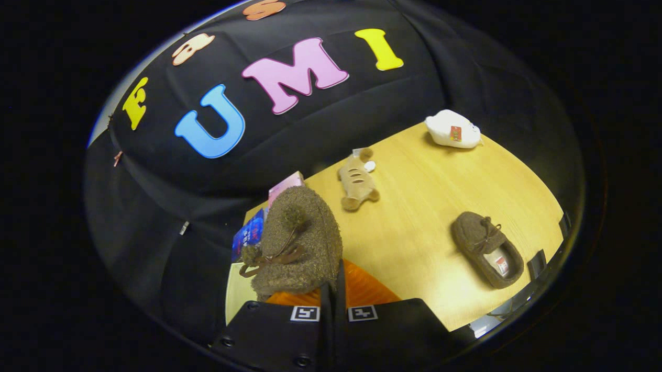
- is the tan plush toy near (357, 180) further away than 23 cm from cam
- yes
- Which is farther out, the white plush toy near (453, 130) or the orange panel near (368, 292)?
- the white plush toy
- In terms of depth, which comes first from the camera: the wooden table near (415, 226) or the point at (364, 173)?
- The wooden table near (415, 226) sits closer.
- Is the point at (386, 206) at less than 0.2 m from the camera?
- no
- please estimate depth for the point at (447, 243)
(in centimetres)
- About 29.5 cm.
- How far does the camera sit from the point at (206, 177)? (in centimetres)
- 72.4 cm.
